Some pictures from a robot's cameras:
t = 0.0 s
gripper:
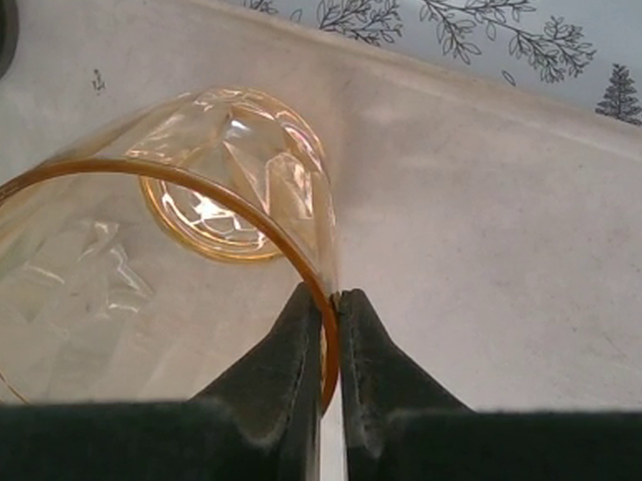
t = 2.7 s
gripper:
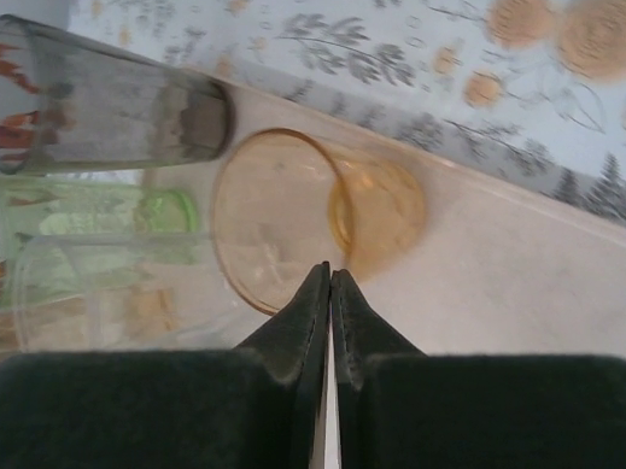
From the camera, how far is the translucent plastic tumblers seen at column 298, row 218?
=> 28.8 centimeters
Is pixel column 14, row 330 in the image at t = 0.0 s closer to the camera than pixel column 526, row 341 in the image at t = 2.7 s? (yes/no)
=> yes
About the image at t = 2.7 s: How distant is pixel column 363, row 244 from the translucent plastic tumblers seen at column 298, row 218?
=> 4.2 centimeters
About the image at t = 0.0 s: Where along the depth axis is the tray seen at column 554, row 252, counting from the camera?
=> 19.7 centimeters
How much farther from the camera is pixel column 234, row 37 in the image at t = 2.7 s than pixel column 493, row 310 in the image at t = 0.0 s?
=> 13.7 centimeters
